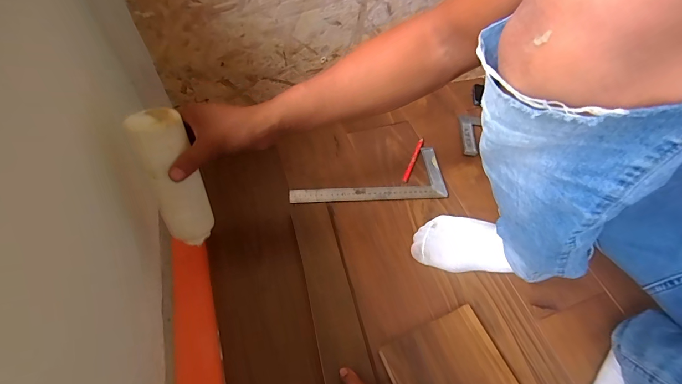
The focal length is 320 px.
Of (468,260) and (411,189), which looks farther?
(411,189)

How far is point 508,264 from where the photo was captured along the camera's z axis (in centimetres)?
51.2

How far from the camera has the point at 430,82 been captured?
0.406 metres

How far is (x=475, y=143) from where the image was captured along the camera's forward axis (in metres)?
0.691

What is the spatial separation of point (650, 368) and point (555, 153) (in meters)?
0.279

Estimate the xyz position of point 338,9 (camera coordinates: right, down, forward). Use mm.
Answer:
(-4, -323, 560)

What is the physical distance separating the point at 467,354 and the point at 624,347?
7.34 inches

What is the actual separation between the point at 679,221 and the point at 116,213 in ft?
2.833

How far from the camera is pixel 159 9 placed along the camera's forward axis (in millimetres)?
470

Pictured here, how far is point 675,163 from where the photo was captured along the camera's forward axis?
0.679ft

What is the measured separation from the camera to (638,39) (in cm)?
17.0

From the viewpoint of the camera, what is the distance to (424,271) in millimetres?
527

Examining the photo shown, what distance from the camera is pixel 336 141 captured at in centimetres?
65.8

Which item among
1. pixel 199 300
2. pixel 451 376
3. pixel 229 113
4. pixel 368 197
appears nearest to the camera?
pixel 229 113

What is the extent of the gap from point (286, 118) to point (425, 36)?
0.620ft

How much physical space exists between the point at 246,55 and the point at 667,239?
24.95 inches

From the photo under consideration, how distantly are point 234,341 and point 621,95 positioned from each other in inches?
19.09

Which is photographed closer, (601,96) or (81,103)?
(601,96)

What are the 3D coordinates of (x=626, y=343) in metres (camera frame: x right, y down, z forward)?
(0.360, 0.191, 0.403)

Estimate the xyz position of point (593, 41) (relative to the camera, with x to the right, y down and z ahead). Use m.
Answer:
(0.143, -0.085, 0.181)

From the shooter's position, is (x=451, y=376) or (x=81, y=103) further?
(x=81, y=103)

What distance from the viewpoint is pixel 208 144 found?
0.383m

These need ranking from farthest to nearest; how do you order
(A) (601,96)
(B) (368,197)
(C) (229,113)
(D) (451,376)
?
(B) (368,197) > (D) (451,376) > (C) (229,113) > (A) (601,96)
